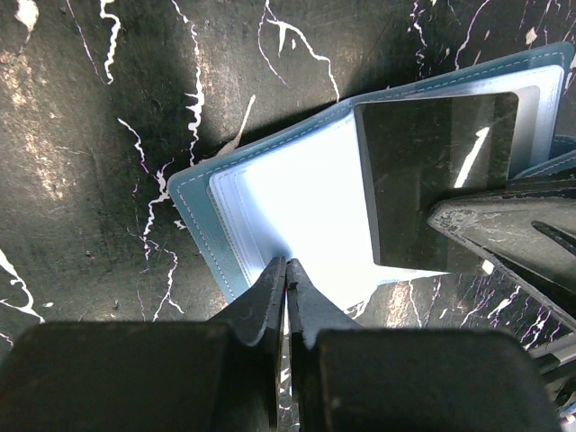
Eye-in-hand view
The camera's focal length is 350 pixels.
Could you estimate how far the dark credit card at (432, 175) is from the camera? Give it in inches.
Maybe 5 inches.
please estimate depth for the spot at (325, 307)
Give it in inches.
Roughly 4 inches from the viewpoint.
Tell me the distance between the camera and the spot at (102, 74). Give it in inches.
Looks like 4 inches.
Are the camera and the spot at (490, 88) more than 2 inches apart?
yes
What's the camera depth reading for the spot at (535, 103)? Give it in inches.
Looks like 5 inches.
